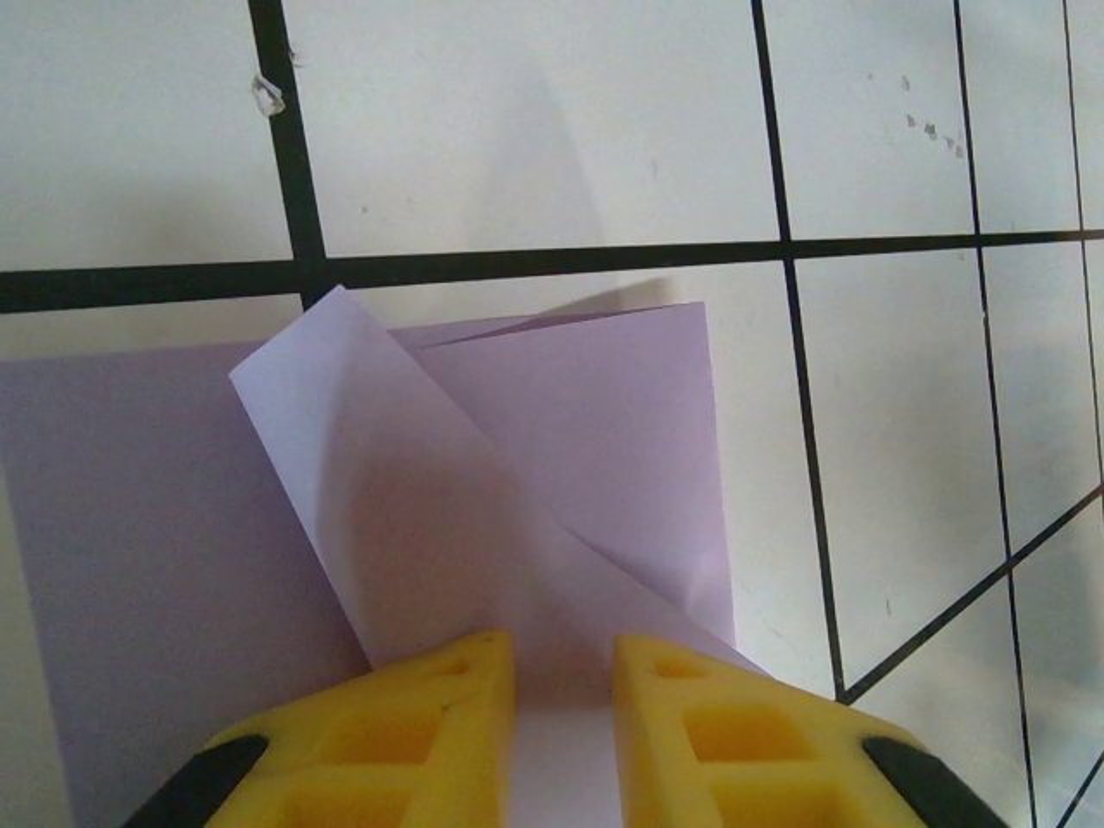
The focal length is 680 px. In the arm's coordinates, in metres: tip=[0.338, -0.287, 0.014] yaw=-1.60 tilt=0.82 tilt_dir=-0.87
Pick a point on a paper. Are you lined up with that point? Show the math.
Paper: pixel (435, 542)
Going straight down, the gripper lands at: (559, 666)
Error right in the image ≈ -0.019 m
Error up in the image ≈ 0.018 m
Image right, in the arm's axes = (cos(yaw), sin(yaw)) = (cos(-1.60), sin(-1.60)) = (-0.029, -1.000)
Image up, in the arm's axes = (-sin(yaw), cos(yaw)) = (1.000, -0.029)
Move = error right * image right + error up * image up = -0.019 * (-0.029, -1.000) + 0.018 * (1.000, -0.029) = (0.019, 0.018) m
Target = tip + move = (0.338, -0.287) + (0.019, 0.018) = (0.357, -0.269) m
Length of the move = sqrt(0.019^2 + 0.018^2) = 0.026 m
Lined up (within 0.02 m)? 0.026 >= 0.02, so no
